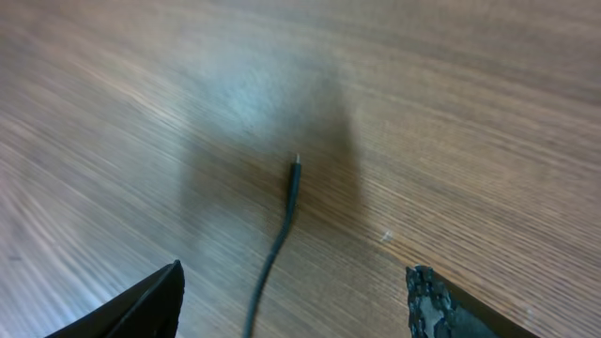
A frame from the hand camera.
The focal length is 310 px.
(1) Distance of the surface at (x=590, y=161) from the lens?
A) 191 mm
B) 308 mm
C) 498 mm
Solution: A)
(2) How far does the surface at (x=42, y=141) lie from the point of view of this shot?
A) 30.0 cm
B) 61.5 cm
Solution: A)
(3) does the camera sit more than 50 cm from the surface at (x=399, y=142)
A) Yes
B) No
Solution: B)
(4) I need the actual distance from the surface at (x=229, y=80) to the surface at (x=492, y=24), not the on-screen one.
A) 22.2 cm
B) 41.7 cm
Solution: A)
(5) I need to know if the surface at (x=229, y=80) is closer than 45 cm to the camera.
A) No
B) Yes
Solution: B)
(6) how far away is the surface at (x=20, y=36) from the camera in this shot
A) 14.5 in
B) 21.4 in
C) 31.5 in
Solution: A)
